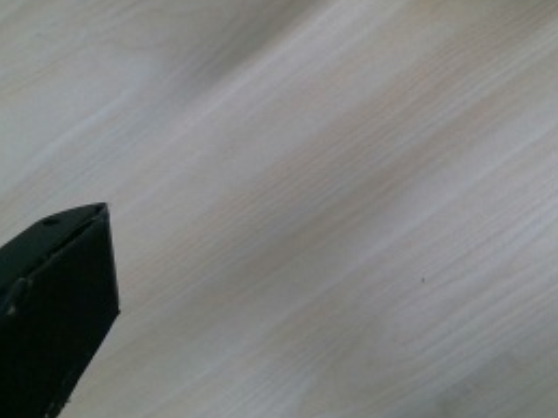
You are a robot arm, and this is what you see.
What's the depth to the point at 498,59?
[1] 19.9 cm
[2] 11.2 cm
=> [1] 19.9 cm
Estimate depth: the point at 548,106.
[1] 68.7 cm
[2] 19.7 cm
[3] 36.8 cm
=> [2] 19.7 cm
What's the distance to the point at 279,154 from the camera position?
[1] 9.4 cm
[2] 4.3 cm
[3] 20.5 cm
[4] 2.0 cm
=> [3] 20.5 cm
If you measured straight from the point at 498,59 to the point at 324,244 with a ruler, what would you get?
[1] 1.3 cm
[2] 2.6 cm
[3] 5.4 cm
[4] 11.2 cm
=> [4] 11.2 cm
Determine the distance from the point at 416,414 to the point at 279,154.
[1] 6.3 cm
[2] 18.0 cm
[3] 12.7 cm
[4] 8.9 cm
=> [3] 12.7 cm
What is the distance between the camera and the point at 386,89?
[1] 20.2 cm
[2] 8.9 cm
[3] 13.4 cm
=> [1] 20.2 cm
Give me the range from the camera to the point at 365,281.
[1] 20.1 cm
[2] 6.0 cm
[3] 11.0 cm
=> [1] 20.1 cm
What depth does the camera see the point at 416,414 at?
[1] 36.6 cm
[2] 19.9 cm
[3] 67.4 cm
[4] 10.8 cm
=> [2] 19.9 cm
